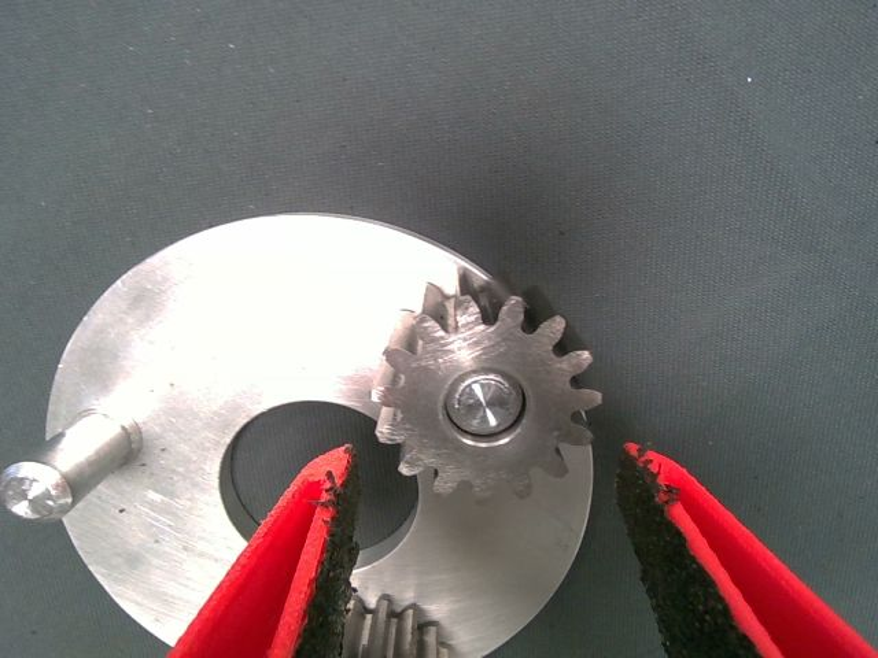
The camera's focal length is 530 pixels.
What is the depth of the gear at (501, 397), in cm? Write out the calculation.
Real size ≈ 3.8 cm
Edge pixels: (378, 385), (594, 406)
Size in the image = √((594 - 378)² + (406 - 385)²) = 217 px
Depth = focal length × real size / size in the image = 530 × 3.8 / 217 = 9.3 cm
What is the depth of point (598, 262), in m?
0.128
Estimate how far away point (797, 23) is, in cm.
11.3
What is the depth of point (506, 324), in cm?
9.0
